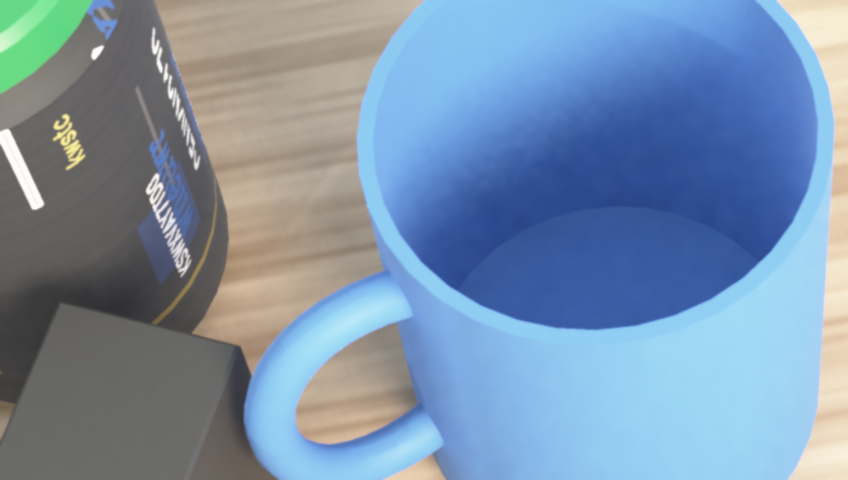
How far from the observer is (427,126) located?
0.536 meters

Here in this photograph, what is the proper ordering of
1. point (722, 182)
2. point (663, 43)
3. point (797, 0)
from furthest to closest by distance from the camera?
point (797, 0) > point (722, 182) > point (663, 43)

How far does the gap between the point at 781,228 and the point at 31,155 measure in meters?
0.162

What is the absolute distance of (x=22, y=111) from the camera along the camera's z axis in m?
0.495

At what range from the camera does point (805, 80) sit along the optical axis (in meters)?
0.498

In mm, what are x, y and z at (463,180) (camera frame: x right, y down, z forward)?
(8, -13, 567)

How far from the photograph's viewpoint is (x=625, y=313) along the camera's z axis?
0.590 m

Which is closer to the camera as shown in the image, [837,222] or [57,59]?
[57,59]

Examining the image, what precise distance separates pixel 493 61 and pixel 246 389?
8.2cm

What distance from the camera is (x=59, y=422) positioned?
51.6 centimetres

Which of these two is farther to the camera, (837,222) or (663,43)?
(837,222)

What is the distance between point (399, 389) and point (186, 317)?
50mm

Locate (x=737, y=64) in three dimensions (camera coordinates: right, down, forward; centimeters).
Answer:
(6.2, -3.5, 52.9)

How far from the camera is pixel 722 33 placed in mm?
524

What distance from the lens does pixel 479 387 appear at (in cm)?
50.5

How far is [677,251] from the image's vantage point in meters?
0.596

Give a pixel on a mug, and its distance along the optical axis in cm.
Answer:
[582,229], 60.1 cm

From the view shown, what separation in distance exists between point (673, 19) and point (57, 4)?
0.124m
